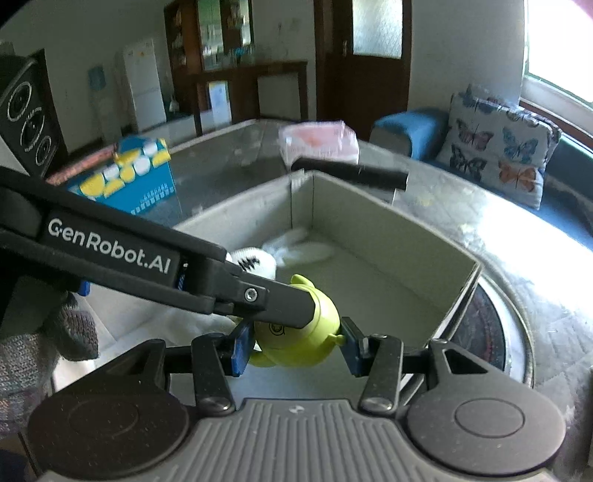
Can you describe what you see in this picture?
A gripper holds a small yellow-green object over an open white box on a shiny table, with a blue sofa, a butterfly-patterned cushion and a wooden door in the room behind.

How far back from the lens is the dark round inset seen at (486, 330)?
roughly 8.1 inches

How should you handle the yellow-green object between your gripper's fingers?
Grip gently, without squeezing hard.

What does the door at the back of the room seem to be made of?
It seems to be dark wood with a frosted glass panel.

